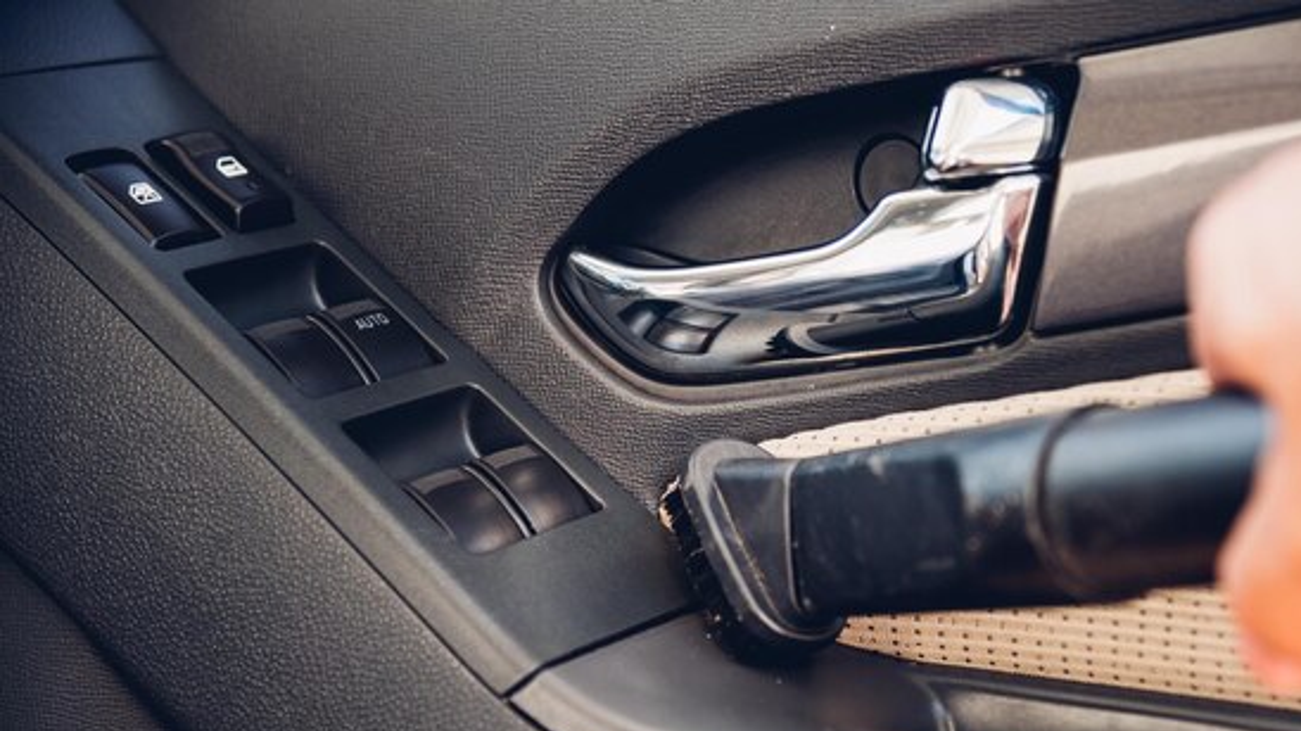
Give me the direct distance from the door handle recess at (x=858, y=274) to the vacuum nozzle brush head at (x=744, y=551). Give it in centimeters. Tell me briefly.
It's about 7.9 cm.
